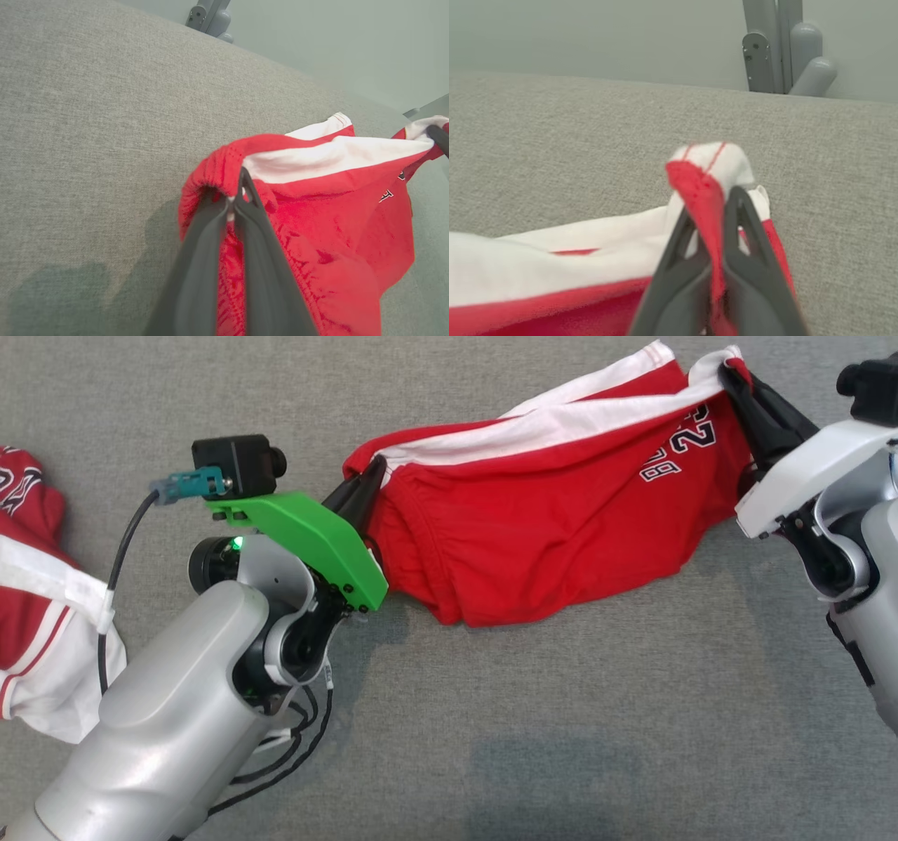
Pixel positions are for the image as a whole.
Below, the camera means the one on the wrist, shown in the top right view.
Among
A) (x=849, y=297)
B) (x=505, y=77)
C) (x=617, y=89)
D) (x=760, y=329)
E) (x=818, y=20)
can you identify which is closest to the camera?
(x=760, y=329)

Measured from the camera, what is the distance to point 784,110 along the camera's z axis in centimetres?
26.4

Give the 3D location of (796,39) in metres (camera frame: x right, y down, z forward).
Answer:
(0.157, -0.163, 0.546)

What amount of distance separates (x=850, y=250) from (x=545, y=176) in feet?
0.55

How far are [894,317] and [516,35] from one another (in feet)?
2.42

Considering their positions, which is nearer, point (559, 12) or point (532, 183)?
point (532, 183)

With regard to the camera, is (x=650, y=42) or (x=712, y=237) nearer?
(x=712, y=237)

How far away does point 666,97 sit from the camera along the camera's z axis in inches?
11.92

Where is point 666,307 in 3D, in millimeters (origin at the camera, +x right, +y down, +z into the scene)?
(-1, 23, 71)

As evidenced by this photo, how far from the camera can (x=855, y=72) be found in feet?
1.81

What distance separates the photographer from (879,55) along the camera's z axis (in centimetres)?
52.0

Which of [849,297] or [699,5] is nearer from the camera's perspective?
[849,297]

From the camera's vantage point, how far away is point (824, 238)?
0.19 metres

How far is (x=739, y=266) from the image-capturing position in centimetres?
7.8

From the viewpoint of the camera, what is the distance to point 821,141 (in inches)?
9.30

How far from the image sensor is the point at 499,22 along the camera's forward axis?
74.5cm

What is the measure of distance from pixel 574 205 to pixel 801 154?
0.404ft

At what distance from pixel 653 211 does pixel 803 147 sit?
0.295 ft

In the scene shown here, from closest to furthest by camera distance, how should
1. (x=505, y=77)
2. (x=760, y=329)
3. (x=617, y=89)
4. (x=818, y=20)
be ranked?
1. (x=760, y=329)
2. (x=617, y=89)
3. (x=505, y=77)
4. (x=818, y=20)

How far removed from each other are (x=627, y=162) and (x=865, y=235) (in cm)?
13.2

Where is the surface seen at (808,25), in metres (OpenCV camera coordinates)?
(0.169, -0.177, 0.531)

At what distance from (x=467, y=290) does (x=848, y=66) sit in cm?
52.0

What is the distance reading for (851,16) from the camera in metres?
0.50
